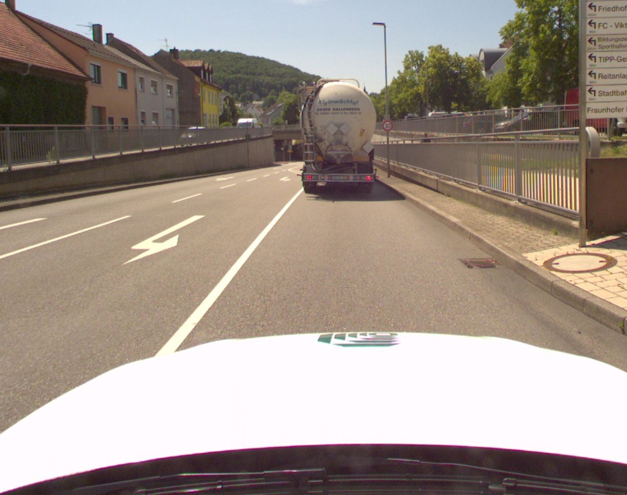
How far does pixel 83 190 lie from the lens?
18.3m

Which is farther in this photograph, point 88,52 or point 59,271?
point 88,52

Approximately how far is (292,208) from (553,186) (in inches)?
278

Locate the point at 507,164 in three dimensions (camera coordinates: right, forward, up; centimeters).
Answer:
(377, 918, 156)

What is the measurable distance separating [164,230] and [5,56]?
20.2 meters

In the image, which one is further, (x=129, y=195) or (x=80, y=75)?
(x=80, y=75)

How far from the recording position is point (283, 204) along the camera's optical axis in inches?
551

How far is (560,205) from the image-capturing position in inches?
279

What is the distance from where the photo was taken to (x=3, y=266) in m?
6.92

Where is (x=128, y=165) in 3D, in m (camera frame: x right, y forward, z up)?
(-8.35, 22.61, 3.73)

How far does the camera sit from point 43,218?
11622mm

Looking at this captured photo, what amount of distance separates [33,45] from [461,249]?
31.3 m

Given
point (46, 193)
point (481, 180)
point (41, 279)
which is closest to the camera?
point (41, 279)

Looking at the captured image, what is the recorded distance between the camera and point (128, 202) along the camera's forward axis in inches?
599

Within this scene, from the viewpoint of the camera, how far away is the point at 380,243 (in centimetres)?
801

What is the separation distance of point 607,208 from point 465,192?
6.02 metres

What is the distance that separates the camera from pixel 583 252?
5718 millimetres

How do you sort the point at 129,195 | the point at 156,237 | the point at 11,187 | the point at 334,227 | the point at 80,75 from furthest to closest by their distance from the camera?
1. the point at 80,75
2. the point at 129,195
3. the point at 11,187
4. the point at 334,227
5. the point at 156,237

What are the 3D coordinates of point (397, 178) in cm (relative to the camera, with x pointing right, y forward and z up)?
(446, 2542, 360)

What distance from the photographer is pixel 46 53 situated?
29401mm

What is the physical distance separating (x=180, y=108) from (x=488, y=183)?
195 feet

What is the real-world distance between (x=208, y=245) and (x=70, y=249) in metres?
2.14

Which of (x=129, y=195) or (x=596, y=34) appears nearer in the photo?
(x=596, y=34)
